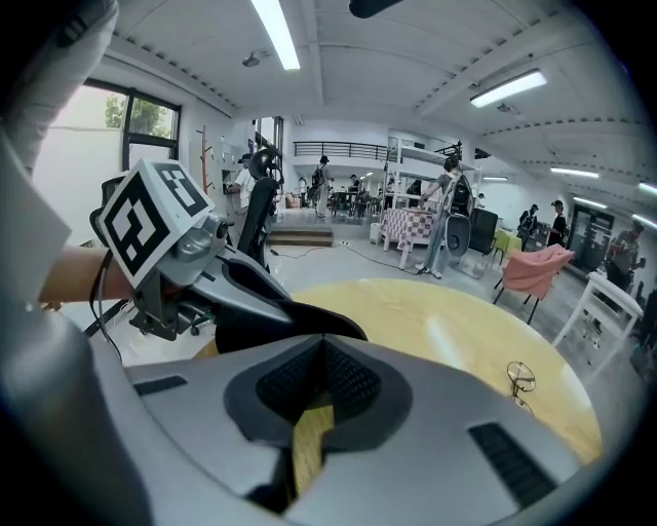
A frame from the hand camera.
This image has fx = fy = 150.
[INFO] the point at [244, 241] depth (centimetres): 71
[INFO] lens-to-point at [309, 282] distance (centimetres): 178
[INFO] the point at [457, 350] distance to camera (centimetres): 16
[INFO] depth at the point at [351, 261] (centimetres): 229
